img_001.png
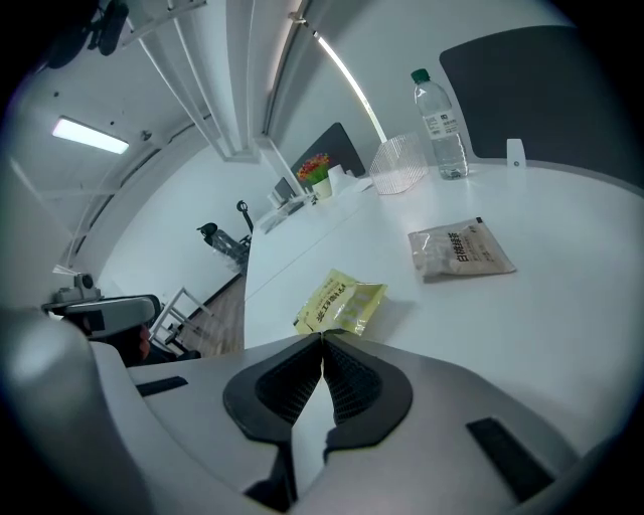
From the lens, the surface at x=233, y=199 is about 2.53 m away.
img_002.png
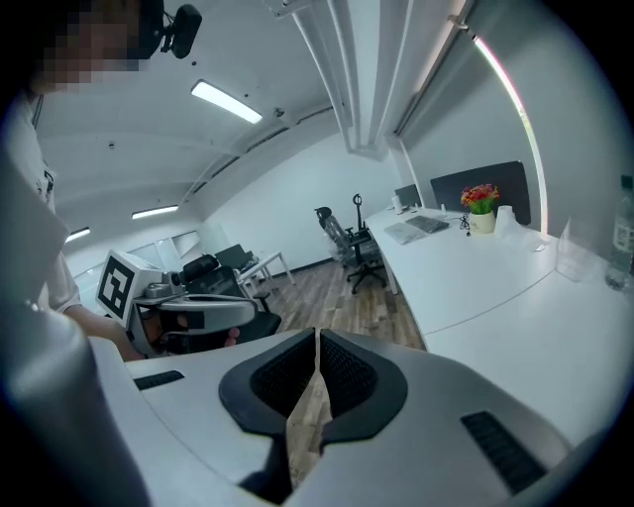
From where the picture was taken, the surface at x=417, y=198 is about 1.28 m away.
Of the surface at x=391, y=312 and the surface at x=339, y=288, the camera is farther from the surface at x=339, y=288.
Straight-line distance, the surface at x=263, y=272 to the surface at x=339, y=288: 2.02 m.
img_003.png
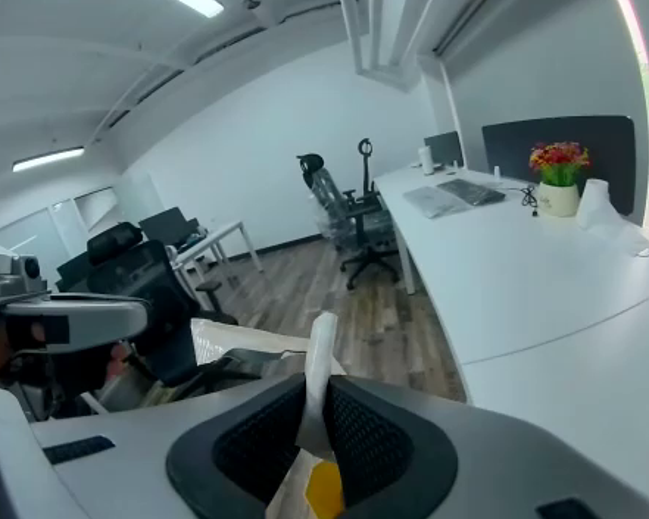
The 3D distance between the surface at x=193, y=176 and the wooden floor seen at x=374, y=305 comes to 3.34 m.
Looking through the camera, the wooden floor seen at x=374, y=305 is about 1.58 m away.
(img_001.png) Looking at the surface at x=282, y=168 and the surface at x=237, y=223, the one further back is the surface at x=237, y=223.
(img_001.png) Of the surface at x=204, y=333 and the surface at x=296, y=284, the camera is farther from the surface at x=204, y=333.
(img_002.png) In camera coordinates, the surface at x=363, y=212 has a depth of 2.84 m.
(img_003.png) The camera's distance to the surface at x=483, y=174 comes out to 1.03 m.
